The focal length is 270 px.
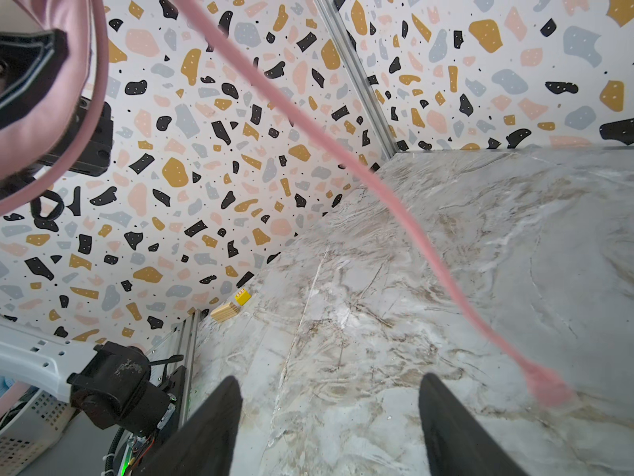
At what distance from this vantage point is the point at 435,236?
418 mm

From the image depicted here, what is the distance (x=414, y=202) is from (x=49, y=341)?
62.4 centimetres

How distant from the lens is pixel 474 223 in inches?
15.25

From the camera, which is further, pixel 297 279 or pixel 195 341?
pixel 195 341

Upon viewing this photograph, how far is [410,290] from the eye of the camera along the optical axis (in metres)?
0.37

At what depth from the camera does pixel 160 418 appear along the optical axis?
45.1 cm

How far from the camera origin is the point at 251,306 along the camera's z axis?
59.9 centimetres

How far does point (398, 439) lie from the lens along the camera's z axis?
0.24 metres

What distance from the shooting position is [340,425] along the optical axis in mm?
287

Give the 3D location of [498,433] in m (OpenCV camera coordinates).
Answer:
(0.145, 0.145, 0.206)

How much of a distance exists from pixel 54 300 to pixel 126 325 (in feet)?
0.51

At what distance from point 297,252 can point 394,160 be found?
37.4 centimetres

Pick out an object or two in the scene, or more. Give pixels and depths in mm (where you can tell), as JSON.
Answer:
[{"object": "cable", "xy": [367, 177]}, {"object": "table", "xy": [531, 247], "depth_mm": 305}, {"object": "terrazzo-patterned wall", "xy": [160, 186], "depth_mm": 677}, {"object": "small light wooden block", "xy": [225, 312], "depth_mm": 614}]

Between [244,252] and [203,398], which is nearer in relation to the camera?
[203,398]

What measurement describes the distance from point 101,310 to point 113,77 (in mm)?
516

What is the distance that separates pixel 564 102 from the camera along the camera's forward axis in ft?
1.27

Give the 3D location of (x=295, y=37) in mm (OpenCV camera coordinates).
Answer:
(-53, -482, 686)

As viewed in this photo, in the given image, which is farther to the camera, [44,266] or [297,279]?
[44,266]
